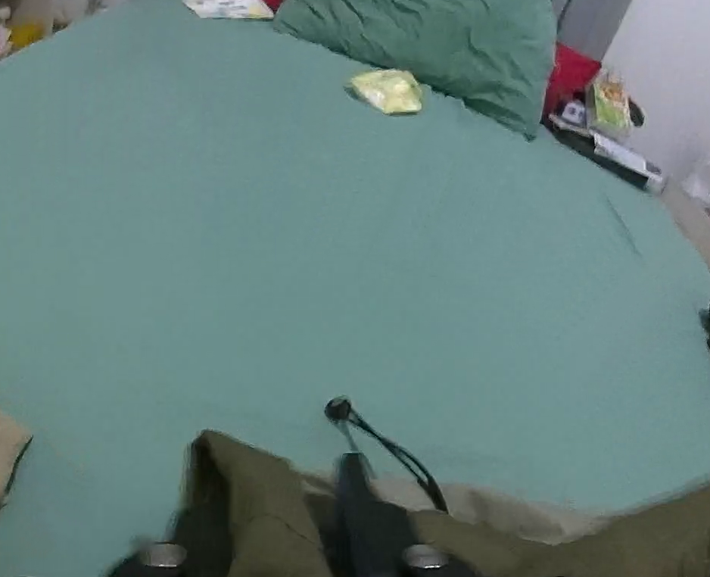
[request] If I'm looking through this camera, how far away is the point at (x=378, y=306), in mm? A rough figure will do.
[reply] 357
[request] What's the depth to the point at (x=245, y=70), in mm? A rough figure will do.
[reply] 642
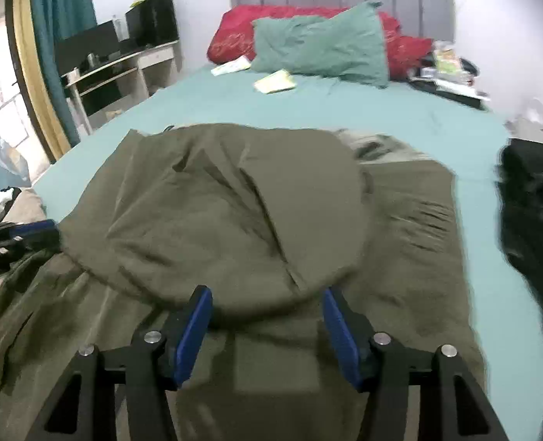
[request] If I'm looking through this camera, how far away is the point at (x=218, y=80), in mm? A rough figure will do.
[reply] 901
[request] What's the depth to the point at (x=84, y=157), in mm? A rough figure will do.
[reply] 532
